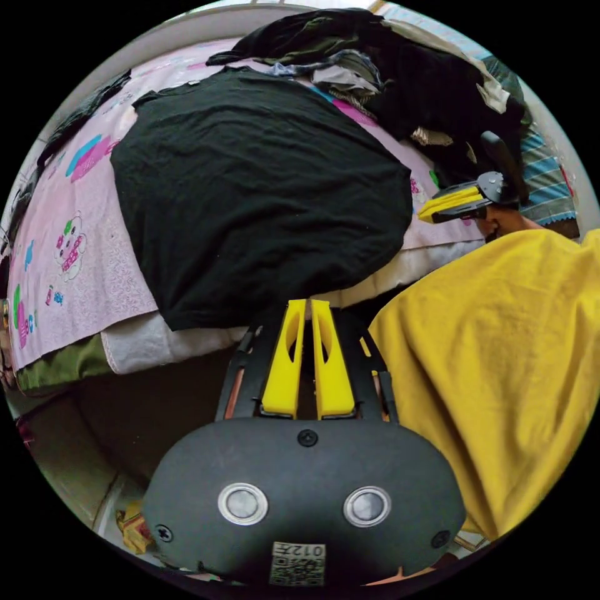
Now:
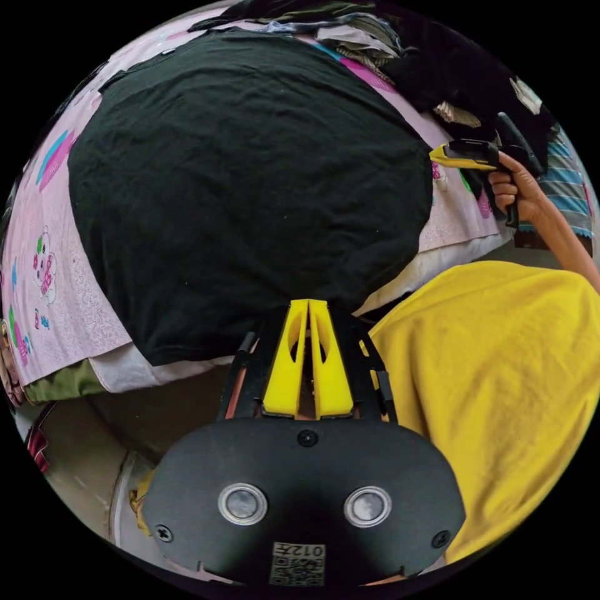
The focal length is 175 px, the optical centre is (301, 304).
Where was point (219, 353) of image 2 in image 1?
[239, 320]
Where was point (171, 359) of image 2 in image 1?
[193, 325]
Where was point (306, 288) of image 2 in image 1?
[315, 266]
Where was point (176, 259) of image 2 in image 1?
[212, 238]
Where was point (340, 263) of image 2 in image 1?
[340, 249]
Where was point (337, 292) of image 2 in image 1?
[340, 266]
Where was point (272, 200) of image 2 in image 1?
[287, 204]
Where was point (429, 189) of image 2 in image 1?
[409, 201]
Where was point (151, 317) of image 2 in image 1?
[181, 283]
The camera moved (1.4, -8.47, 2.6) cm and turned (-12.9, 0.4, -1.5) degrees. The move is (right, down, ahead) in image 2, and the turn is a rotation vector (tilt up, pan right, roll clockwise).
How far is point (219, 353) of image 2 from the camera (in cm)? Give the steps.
In image 1: (239, 320)
Lens distortion: too large to triangulate
Depth by eye ~ 18.2 cm
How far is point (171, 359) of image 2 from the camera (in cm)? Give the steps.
In image 1: (193, 325)
Lens distortion: too large to triangulate
Depth by eye ~ 16.0 cm
